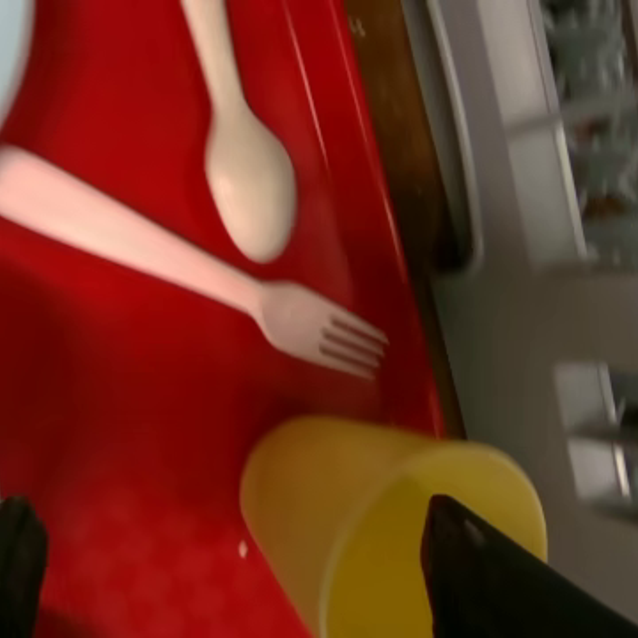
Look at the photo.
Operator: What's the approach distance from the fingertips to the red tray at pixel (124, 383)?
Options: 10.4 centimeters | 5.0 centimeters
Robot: 10.4 centimeters
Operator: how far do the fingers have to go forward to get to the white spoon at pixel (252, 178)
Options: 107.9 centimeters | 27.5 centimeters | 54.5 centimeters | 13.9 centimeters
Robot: 13.9 centimeters
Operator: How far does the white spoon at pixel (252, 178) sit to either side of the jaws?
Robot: Right: 0.7 centimeters.
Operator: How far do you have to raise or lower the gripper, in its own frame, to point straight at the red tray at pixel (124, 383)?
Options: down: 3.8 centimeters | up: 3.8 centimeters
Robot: down: 3.8 centimeters
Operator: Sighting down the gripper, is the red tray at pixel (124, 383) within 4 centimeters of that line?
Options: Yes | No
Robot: No
